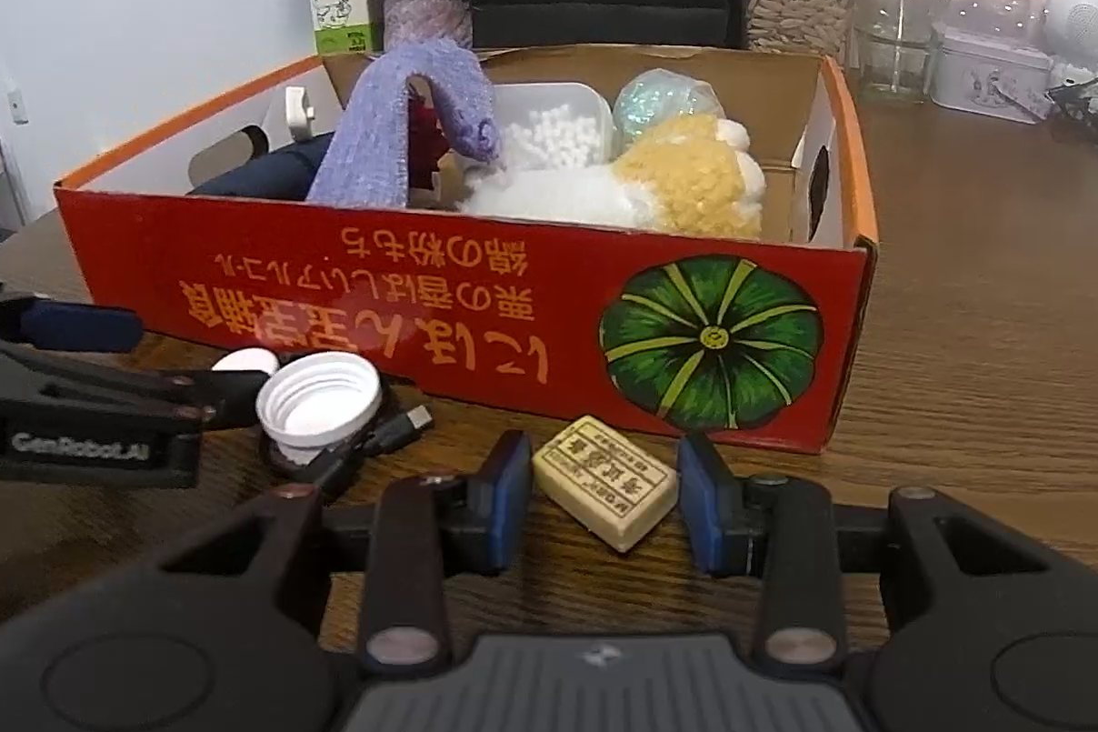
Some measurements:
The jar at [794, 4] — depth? Roughly 0.53 meters.
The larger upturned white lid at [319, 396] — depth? Roughly 0.20 meters.
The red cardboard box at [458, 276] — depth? Roughly 0.18 meters.
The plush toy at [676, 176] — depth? Roughly 0.23 meters.
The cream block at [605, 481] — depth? Roughly 0.16 meters.
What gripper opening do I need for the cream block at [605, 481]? Around 0.02 meters across.
